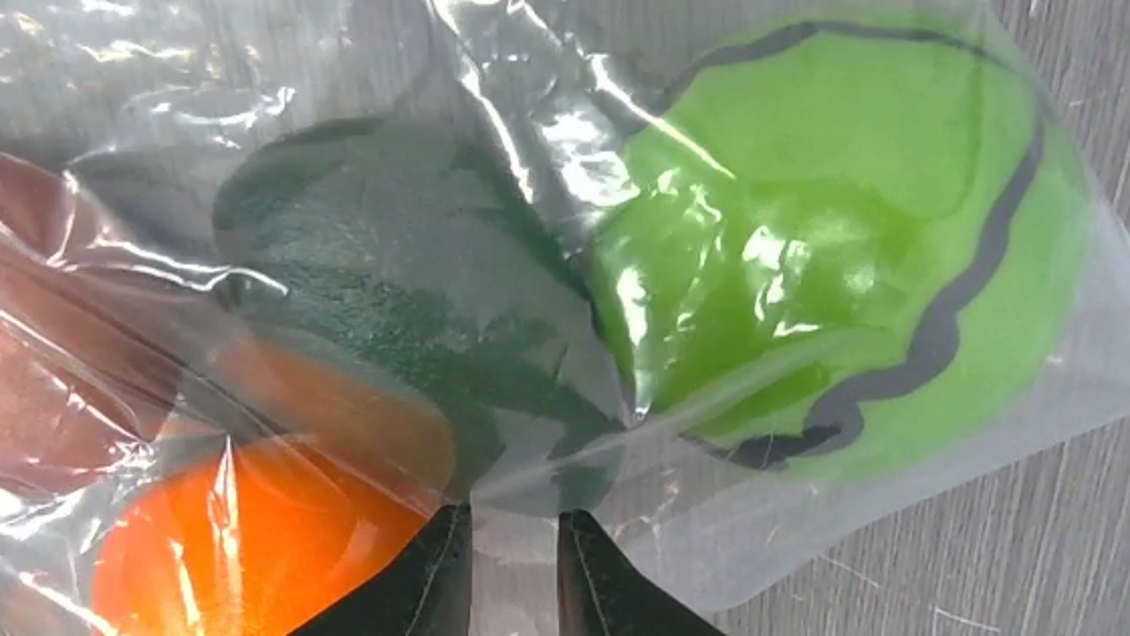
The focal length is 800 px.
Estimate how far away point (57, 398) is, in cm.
16.4
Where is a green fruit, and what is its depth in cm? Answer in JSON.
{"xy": [882, 184], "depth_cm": 15.8}
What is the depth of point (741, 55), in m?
0.166
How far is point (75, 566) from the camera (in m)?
0.183
